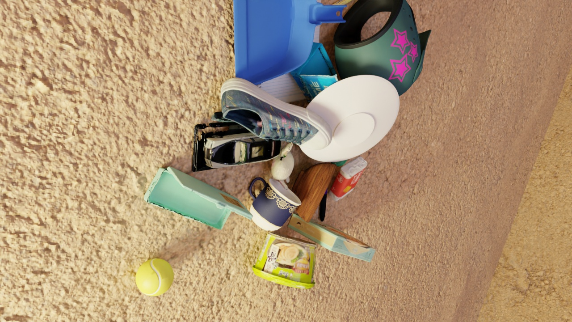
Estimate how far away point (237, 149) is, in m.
0.753
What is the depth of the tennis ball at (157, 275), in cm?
73.5
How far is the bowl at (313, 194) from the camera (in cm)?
94.1
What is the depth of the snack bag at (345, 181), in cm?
104.0
